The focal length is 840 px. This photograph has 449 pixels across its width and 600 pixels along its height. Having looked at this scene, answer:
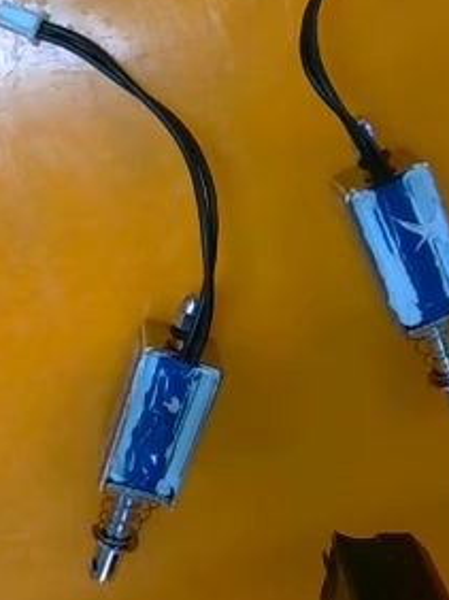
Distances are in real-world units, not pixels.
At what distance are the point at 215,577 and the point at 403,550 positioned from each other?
8.7cm

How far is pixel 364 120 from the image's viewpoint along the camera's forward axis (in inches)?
5.98

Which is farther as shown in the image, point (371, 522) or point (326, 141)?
point (371, 522)

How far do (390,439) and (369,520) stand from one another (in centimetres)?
1.8

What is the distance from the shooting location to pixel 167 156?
0.511 feet

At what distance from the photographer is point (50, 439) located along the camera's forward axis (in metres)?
0.170

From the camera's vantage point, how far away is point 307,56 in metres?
0.139

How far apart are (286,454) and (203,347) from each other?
3.0cm

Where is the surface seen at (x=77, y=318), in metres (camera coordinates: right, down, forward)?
(-0.029, 0.003, 0.164)

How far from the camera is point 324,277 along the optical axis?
16.5 centimetres

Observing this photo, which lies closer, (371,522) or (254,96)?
(254,96)

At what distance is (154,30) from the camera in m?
0.149

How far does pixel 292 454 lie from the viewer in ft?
0.575

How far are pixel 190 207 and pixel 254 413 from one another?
4.3cm

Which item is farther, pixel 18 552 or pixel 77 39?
pixel 18 552

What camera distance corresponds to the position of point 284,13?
0.150 meters

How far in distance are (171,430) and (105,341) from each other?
0.071 ft

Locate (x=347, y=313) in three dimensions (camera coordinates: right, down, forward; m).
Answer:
(0.024, 0.002, 0.167)

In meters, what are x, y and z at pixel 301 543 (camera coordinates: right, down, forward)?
(0.015, 0.049, 0.181)

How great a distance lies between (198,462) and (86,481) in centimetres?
2.3

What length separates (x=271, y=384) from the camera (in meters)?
0.171
